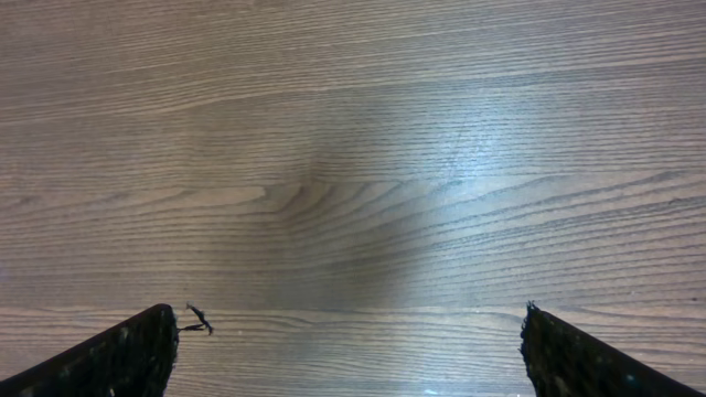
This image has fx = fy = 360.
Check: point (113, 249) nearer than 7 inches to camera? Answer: no
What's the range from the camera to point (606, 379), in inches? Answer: 2.6
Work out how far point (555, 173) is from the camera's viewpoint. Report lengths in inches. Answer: 12.6
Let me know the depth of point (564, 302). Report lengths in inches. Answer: 12.7
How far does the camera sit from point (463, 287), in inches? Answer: 13.1
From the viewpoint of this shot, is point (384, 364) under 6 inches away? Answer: no
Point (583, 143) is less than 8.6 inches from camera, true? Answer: no
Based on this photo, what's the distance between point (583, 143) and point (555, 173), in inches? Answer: 1.4
